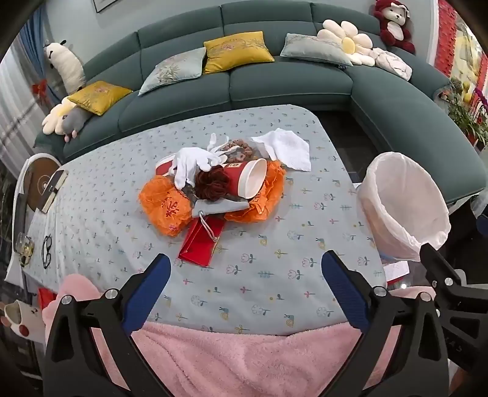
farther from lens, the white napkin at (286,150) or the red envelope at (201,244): white napkin
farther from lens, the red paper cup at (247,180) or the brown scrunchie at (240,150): brown scrunchie
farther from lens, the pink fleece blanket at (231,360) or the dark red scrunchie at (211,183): dark red scrunchie
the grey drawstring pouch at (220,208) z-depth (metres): 0.314
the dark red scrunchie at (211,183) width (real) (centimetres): 5.8
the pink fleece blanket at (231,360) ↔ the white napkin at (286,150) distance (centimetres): 40.3
